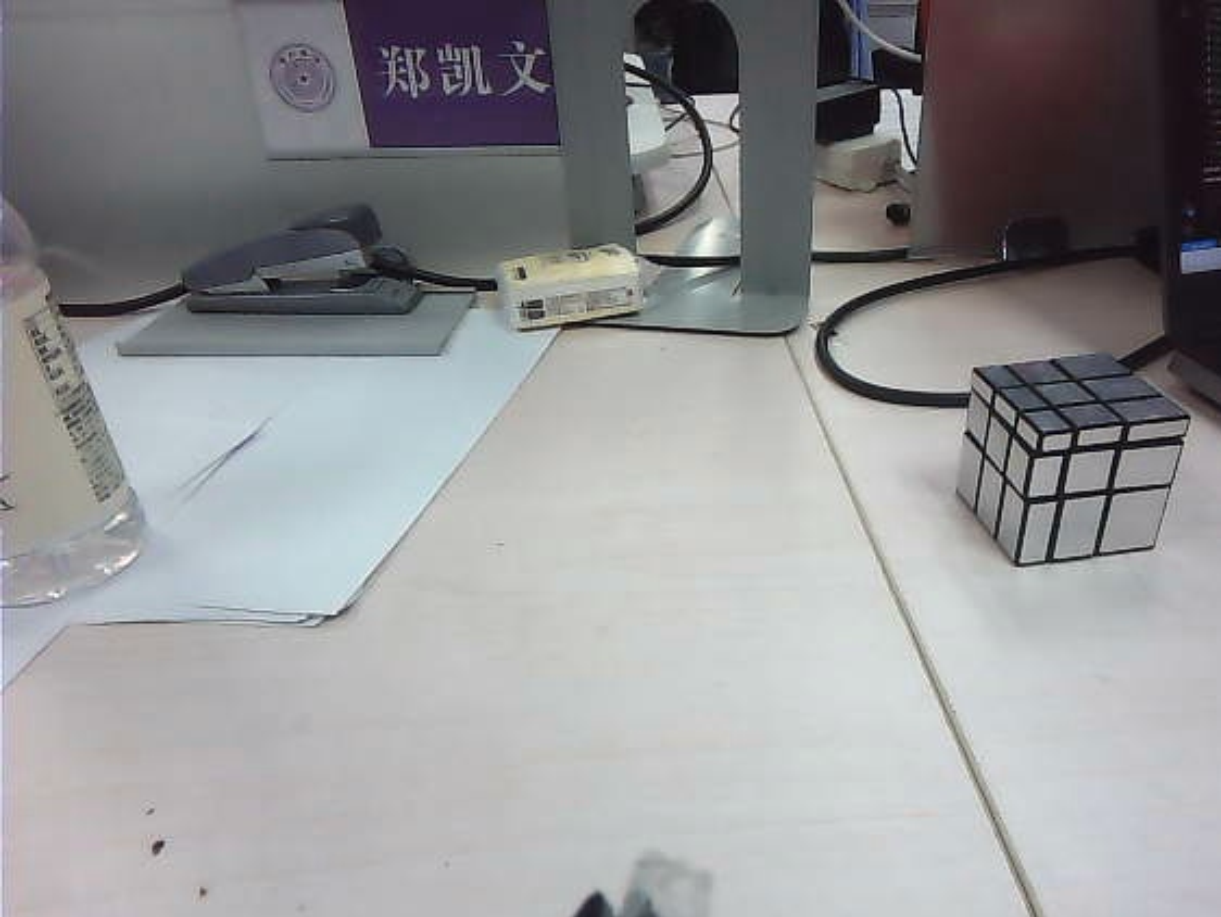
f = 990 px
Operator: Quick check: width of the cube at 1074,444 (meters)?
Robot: 0.078m
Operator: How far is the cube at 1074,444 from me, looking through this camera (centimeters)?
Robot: 34.1cm
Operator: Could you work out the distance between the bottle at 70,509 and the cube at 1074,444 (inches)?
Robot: 13.9in
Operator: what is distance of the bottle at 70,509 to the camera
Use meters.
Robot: 0.354m
